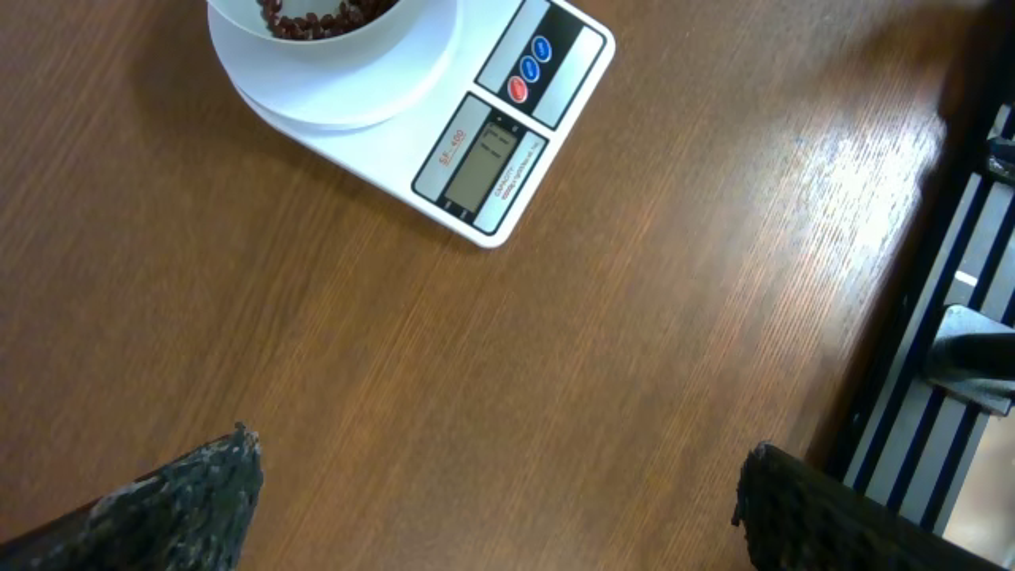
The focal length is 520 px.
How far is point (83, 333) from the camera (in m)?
0.308
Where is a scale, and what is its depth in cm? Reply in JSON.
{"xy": [441, 113], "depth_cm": 29.7}
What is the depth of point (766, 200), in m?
0.315
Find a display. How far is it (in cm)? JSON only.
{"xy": [487, 157], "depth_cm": 29.9}
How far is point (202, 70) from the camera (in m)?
0.325
